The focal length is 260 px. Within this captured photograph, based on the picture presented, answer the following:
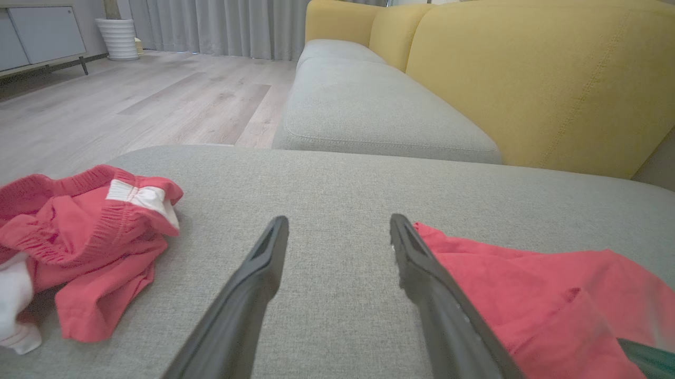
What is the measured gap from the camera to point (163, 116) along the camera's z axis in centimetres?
142.2

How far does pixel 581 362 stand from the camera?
125 millimetres

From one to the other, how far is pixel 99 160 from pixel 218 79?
1.497 metres

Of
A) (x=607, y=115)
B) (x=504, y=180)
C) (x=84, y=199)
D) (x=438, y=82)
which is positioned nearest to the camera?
(x=84, y=199)

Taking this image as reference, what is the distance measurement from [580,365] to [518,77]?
735 mm

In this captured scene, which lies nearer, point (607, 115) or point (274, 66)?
point (607, 115)

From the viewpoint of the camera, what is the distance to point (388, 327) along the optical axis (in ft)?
0.590

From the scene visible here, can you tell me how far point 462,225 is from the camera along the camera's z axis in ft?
0.893

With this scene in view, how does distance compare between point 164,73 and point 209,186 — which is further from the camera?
point 164,73

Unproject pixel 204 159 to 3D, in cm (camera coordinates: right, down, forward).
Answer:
(-18.8, -5.9, 36.2)

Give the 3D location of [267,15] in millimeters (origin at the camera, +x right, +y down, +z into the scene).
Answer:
(-837, -2243, 3031)

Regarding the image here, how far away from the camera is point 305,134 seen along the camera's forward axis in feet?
1.847

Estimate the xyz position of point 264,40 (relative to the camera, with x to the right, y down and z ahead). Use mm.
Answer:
(-907, -2019, 3187)

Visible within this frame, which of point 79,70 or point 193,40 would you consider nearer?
point 79,70

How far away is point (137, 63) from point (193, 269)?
3218 mm

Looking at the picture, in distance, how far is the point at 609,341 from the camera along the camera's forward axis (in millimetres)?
136

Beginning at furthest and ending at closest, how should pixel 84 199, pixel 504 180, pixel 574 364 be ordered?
1. pixel 504 180
2. pixel 84 199
3. pixel 574 364

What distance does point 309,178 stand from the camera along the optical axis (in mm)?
331

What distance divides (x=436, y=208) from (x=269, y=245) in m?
0.249

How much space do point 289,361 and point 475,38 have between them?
104.3cm

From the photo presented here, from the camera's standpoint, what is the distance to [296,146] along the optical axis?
562 millimetres

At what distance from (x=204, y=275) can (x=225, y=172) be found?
0.541 feet

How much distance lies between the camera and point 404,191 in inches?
12.57
